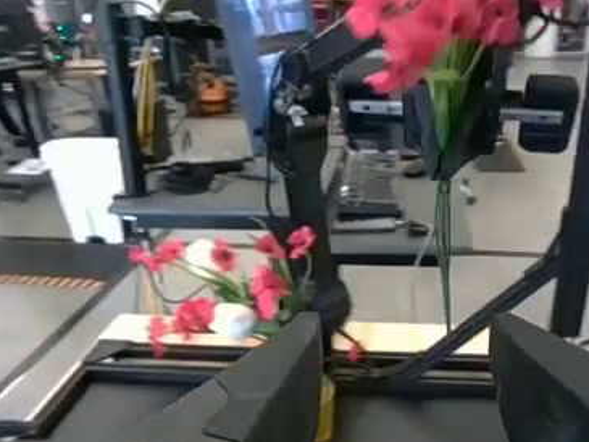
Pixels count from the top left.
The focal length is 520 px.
Question: I want to know how far the surface at (167, 392) is from the surface at (141, 394). Tell me briefly.
Answer: Roughly 3.8 cm.

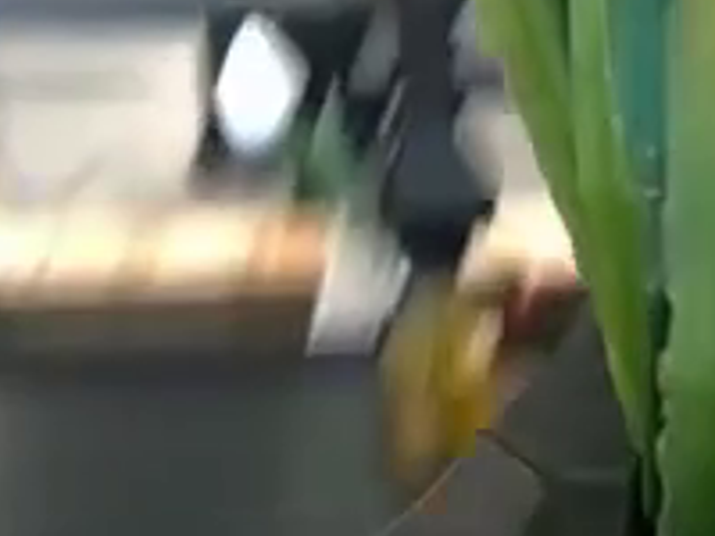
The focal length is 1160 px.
Question: I want to know how far the surface at (76, 30) is from the surface at (498, 294). Tell me briefly.
Answer: Roughly 52.4 cm.

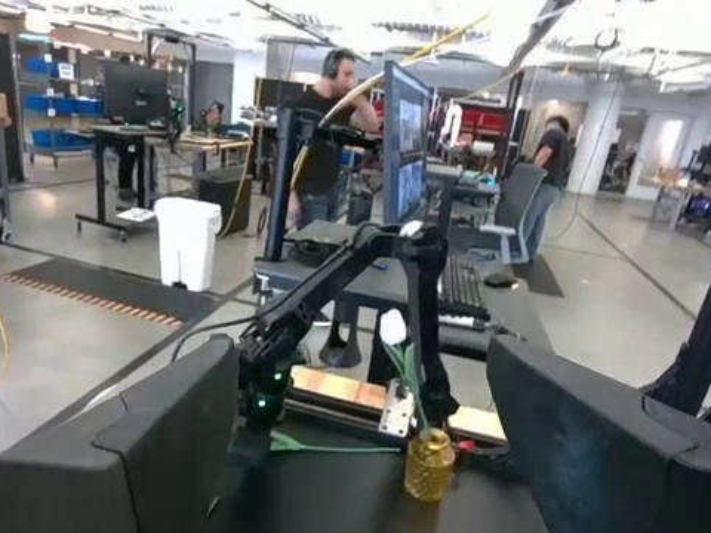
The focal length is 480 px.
Question: I want to know how far the surface at (289, 461) is from the surface at (310, 141). Tell me briefly.
Answer: Roughly 77.7 cm.

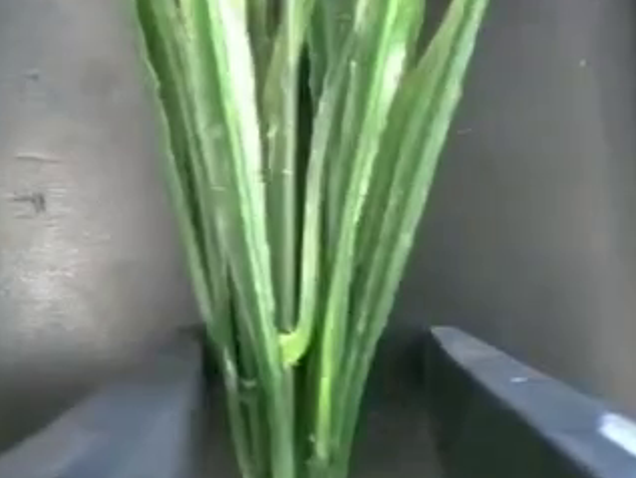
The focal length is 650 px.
Question: I want to know how far the surface at (81, 11) is from the surface at (79, 322). Tell me briefly.
Answer: Roughly 5.7 cm.

